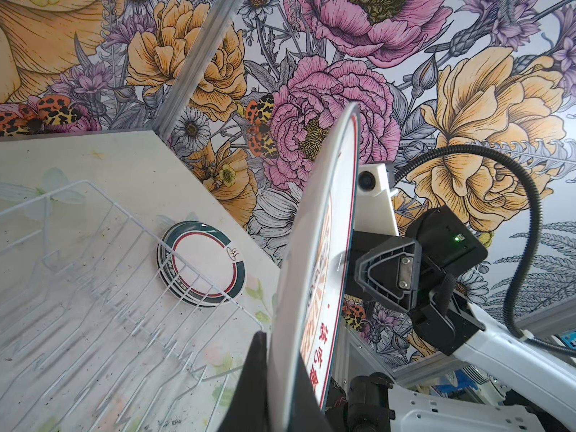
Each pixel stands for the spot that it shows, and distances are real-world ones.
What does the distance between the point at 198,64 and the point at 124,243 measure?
47.5 cm

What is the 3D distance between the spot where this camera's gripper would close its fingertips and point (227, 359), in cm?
40.4

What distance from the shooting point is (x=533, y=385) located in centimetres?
32.4

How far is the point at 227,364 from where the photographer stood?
1.409 ft

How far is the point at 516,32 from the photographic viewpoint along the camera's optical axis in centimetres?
46.4

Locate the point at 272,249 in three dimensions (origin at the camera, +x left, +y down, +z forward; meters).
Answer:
(0.052, 0.097, 0.770)

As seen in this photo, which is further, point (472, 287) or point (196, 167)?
point (196, 167)

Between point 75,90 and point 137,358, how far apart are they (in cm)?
47.4

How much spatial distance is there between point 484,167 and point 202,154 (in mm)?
718

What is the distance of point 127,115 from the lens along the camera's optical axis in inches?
23.59

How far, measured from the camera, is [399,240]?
0.241m

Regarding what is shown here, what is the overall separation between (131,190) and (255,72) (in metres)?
0.400

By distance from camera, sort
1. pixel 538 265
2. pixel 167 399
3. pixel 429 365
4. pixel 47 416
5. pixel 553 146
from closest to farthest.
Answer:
pixel 47 416 → pixel 167 399 → pixel 553 146 → pixel 538 265 → pixel 429 365

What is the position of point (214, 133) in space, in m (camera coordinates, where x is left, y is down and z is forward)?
(0.220, -0.227, 0.696)

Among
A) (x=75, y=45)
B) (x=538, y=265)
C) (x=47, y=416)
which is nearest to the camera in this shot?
(x=47, y=416)

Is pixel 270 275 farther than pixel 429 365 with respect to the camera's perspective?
No

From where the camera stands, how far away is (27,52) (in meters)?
0.339

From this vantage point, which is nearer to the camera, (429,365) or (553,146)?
(553,146)

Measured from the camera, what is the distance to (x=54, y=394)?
0.876ft

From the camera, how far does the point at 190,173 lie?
2.196 ft

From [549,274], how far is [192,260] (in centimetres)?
79.0

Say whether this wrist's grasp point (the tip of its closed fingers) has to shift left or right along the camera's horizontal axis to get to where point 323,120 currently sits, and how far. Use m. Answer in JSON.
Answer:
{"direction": "right", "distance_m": 0.091}

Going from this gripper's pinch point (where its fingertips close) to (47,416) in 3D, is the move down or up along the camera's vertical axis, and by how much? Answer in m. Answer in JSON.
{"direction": "down", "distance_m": 0.156}

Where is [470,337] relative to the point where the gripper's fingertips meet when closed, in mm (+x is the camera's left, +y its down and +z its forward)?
(-235, 95, 230)

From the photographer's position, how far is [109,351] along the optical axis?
0.324m

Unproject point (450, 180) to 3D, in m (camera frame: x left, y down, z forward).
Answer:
(-0.370, -0.076, 0.576)

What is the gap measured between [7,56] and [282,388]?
1.812ft
